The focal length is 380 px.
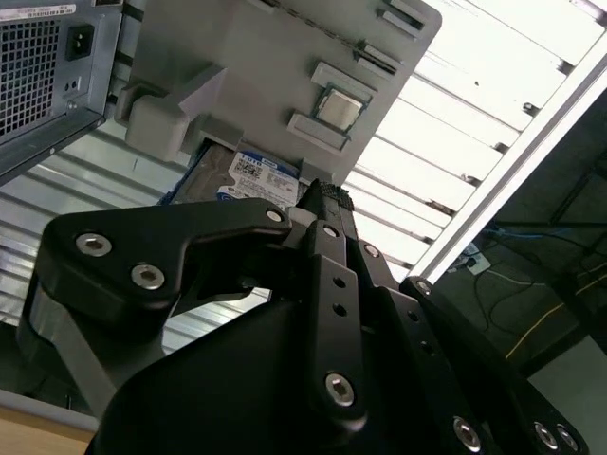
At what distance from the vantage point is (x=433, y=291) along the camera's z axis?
12.0 cm

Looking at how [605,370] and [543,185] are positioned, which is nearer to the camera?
[543,185]

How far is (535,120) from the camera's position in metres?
0.341

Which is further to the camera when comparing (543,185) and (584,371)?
(584,371)

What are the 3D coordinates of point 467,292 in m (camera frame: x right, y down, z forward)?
(0.671, 0.271, 1.521)

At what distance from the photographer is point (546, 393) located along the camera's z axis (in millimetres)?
1626

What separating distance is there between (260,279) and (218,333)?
37 mm

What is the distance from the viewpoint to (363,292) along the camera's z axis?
0.360 ft

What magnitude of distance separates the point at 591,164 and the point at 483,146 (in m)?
1.146

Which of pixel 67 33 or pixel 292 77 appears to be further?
pixel 292 77

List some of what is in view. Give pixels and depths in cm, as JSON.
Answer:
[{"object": "disk", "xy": [251, 181], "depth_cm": 29.9}, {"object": "small square chip", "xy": [339, 108], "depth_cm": 32.7}, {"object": "holder", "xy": [266, 66], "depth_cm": 32.0}]

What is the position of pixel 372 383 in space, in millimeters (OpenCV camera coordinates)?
(15, 33, 79)

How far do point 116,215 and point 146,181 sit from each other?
0.336 metres

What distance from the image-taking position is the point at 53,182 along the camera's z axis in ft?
1.304

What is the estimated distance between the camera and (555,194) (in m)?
1.265

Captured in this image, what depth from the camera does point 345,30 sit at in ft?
0.991

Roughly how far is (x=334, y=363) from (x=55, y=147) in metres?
0.305

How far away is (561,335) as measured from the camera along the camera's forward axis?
1616 mm
